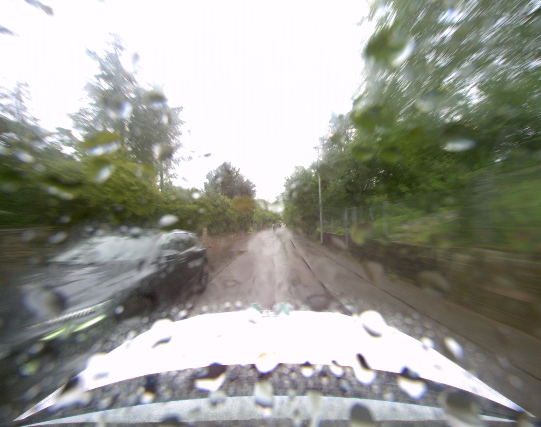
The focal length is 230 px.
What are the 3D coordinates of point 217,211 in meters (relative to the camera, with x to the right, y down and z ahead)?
(-3.33, -0.08, 14.36)

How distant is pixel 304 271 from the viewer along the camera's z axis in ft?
23.7

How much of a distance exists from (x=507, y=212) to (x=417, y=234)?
7.68 feet

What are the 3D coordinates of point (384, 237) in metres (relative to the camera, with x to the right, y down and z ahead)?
(3.19, 0.67, 6.56)

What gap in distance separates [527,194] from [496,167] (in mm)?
13676

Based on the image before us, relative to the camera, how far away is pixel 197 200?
13.6 metres

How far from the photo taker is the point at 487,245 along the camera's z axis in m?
3.22

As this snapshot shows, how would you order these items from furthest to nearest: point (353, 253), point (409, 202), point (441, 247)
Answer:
point (409, 202)
point (353, 253)
point (441, 247)

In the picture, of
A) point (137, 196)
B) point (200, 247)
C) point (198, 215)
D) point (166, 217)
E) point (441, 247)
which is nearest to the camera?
point (441, 247)

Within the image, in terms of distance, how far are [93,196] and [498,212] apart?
38.2 ft

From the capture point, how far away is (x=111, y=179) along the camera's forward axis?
29.9ft

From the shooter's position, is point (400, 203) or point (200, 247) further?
point (400, 203)

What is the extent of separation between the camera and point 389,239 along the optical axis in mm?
6289

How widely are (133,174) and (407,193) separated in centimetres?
1574

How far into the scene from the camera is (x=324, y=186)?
67.8 ft

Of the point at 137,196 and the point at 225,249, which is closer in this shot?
the point at 137,196

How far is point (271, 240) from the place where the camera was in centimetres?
2222

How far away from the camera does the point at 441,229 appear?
582 cm

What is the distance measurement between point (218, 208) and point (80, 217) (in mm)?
7121

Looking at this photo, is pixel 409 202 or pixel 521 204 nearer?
pixel 521 204

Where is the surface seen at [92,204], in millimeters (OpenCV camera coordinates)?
(-6915, -343, 8841)

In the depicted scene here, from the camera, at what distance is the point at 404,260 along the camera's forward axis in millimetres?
5252

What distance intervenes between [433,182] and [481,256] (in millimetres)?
13209
